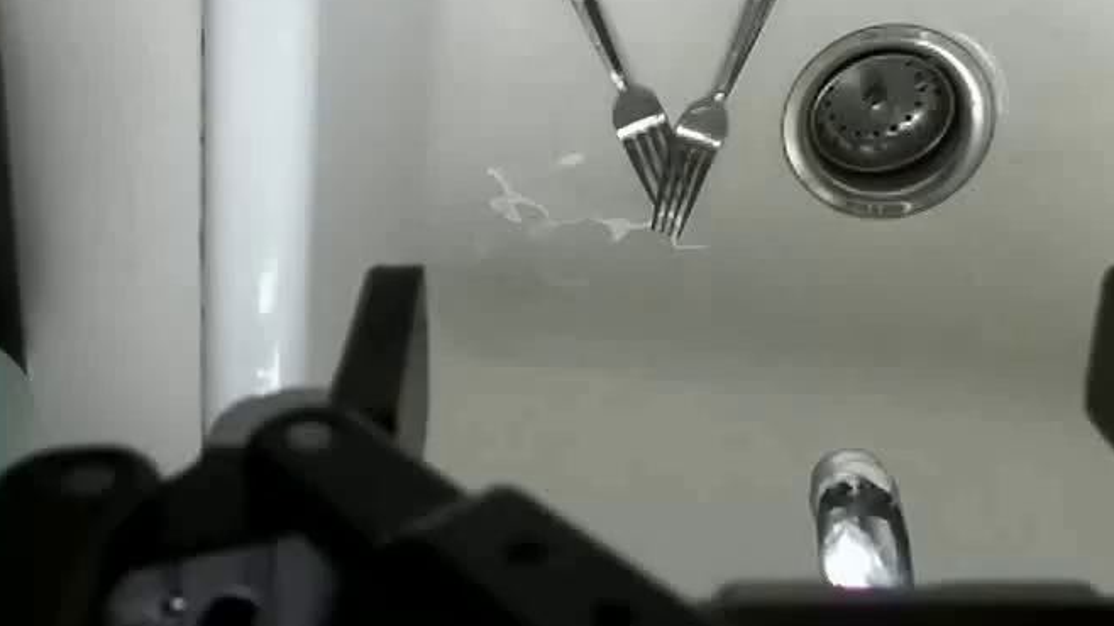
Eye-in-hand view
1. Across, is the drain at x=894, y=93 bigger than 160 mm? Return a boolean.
false
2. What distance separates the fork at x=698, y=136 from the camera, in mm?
598 mm
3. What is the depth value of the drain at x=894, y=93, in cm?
56.0 cm
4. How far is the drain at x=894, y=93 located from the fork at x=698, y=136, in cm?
9.3 cm
